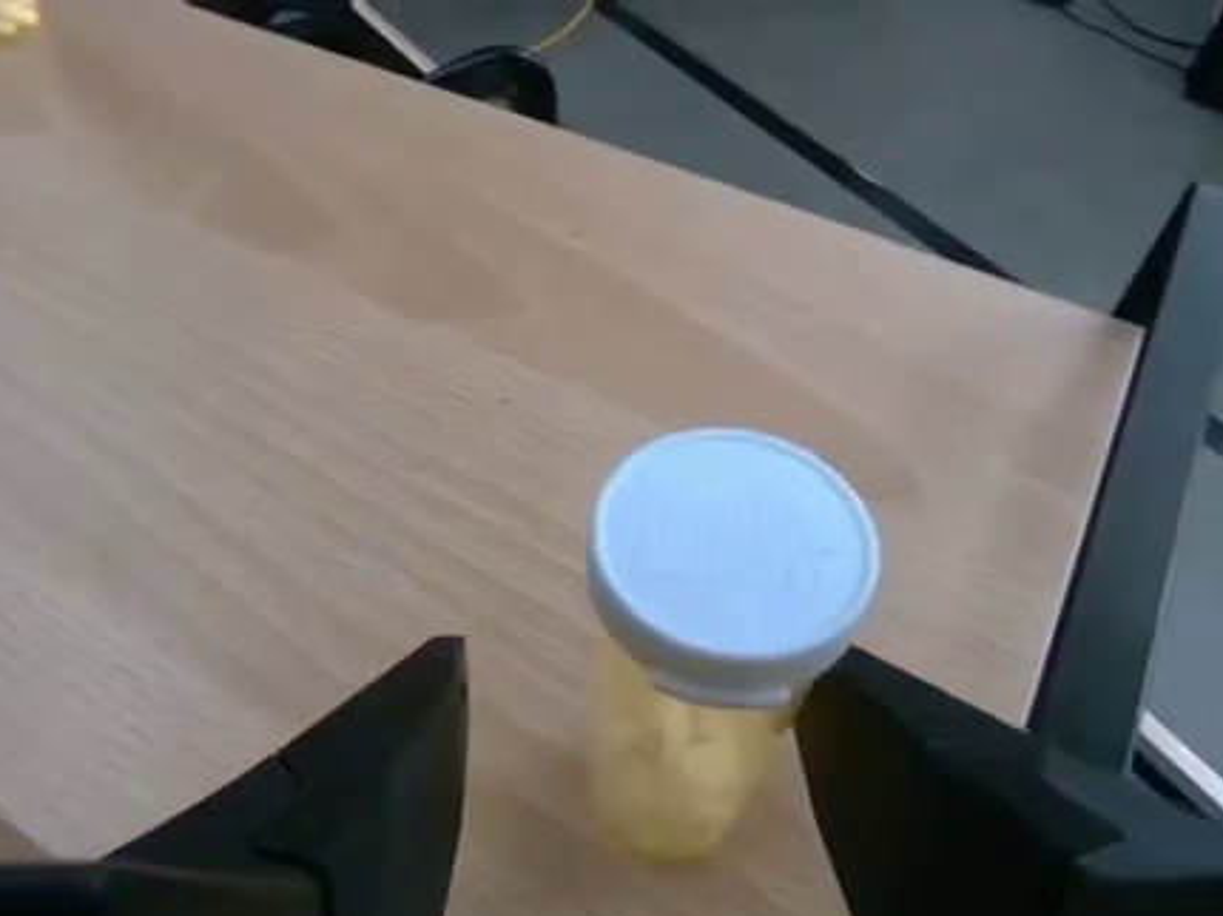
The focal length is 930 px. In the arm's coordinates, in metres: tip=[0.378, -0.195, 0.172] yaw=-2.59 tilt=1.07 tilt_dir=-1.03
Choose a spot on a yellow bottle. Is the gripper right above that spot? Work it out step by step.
Yellow bottle: pixel (732, 527)
Going straight down, the gripper lands at: (648, 667)
Offset right in the image ≈ 0.005 m
Offset up in the image ≈ -0.001 m
Image right, in the arm's axes = (cos(yaw), sin(yaw)) = (cos(-2.59), sin(-2.59)) = (-0.852, -0.524)
Image up, in the arm's axes = (-sin(yaw), cos(yaw)) = (0.524, -0.852)
Move = offset right × image right + offset up × image up = 0.005 × (-0.852, -0.524) + (-0.001) × (0.524, -0.852) = (-0.005, -0.002) m
Target = tip + move = (0.378, -0.195) + (-0.005, -0.002) = (0.373, -0.197) m
Distance to move = √((-0.005)² + (-0.002)²) = 0.005 m
Lined up (within 0.02 m)? 0.005 < 0.02, so yes
